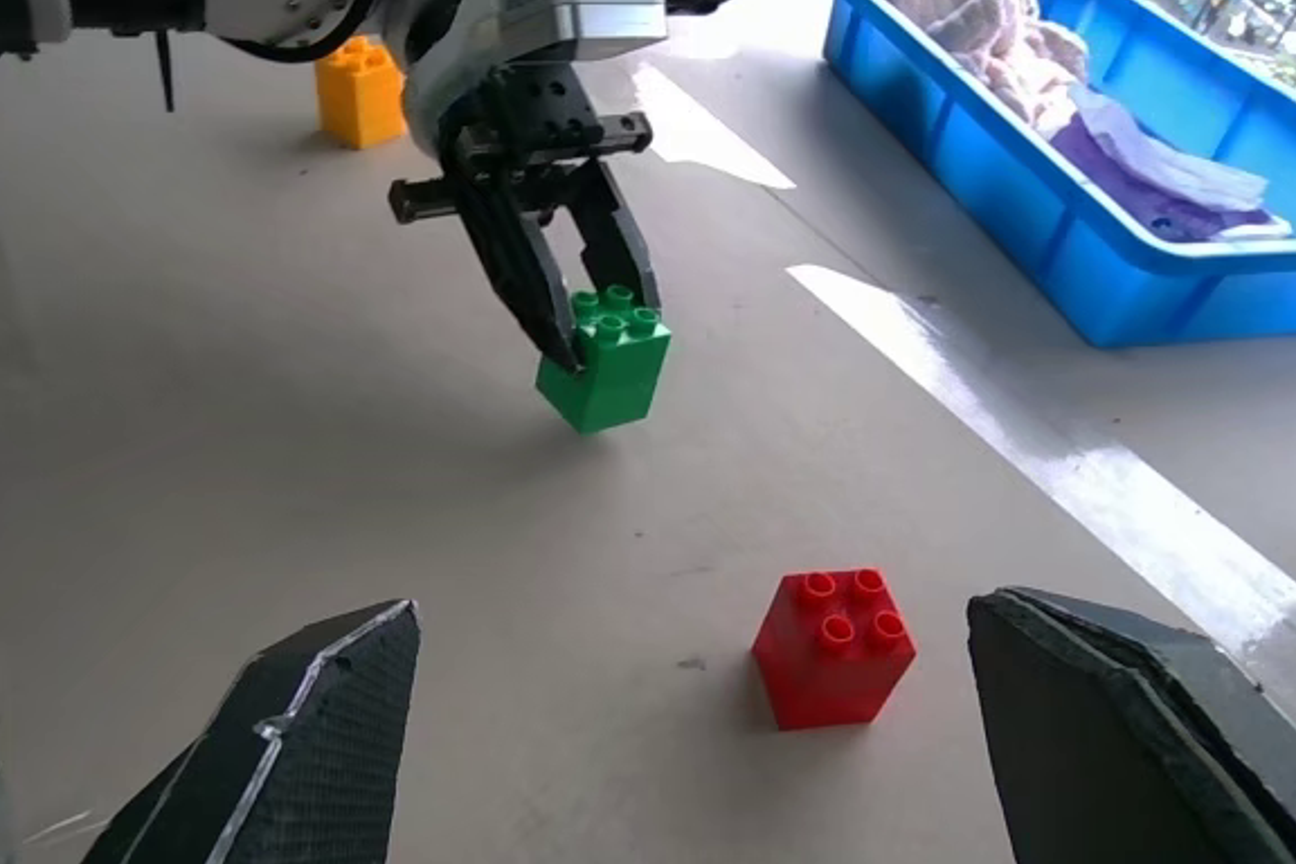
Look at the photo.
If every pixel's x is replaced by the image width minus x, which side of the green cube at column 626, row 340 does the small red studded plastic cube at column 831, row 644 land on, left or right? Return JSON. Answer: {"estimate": "left"}
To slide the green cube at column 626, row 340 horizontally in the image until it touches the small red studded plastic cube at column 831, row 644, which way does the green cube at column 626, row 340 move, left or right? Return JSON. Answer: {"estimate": "right"}
